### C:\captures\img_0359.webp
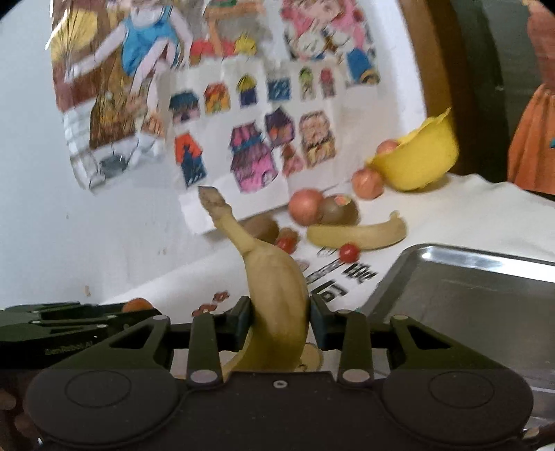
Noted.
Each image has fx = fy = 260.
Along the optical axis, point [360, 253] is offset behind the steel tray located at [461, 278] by 4 in.
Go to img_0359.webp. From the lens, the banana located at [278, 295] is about 5 in away.
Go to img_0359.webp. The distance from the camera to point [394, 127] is 22 in.
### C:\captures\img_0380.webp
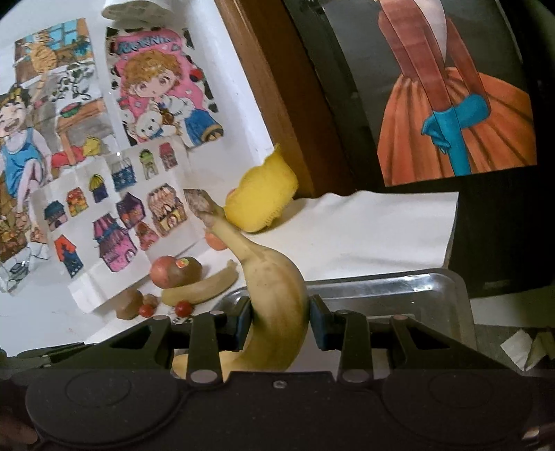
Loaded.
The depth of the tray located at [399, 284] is 10 in.
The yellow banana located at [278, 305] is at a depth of 5 in.
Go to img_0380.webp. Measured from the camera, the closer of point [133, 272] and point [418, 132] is point [133, 272].
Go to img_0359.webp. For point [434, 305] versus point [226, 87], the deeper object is point [226, 87].
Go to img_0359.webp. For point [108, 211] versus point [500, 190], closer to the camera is point [108, 211].
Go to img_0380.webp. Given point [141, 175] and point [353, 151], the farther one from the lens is point [353, 151].
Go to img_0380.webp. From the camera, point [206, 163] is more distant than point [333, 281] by 12 in.
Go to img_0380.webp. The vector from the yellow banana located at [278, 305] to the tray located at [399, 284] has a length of 7 in.
